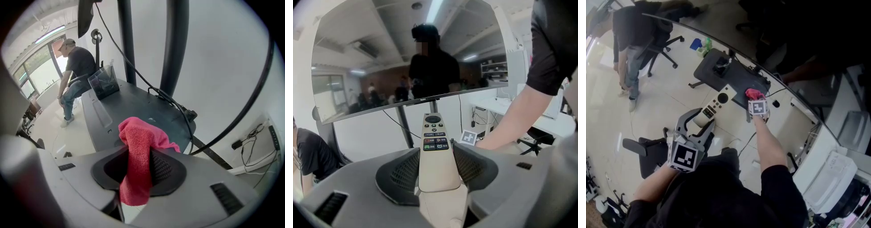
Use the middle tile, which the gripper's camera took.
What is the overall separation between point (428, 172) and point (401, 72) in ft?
0.95

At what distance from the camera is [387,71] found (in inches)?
8.67

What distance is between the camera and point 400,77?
239 mm

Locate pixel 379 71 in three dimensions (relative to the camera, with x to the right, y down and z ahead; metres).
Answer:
(-0.200, -0.145, 0.211)

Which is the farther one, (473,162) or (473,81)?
(473,81)

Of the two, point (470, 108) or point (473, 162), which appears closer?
point (473, 162)

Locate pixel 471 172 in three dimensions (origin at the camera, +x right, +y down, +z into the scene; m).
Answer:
(0.041, 0.068, 0.073)

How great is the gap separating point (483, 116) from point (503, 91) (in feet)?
1.90

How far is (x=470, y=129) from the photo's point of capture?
121.1 cm

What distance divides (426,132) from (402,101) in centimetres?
19.1

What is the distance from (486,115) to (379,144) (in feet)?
5.34

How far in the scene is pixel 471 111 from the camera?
1.10 metres

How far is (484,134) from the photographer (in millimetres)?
1388

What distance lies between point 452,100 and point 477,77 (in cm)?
61.2

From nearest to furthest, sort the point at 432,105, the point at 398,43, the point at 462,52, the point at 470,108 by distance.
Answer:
1. the point at 398,43
2. the point at 462,52
3. the point at 432,105
4. the point at 470,108

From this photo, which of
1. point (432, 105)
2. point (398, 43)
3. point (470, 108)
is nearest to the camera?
point (398, 43)

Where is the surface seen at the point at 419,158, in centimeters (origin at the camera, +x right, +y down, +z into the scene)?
(-2.4, 6.7, 10.7)

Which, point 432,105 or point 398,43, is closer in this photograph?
point 398,43

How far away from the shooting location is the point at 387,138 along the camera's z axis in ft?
2.83

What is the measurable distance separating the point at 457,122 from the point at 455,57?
35.80 inches

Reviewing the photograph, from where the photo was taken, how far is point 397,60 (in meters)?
0.21

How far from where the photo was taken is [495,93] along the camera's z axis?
114.9 cm

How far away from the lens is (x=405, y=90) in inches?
10.30
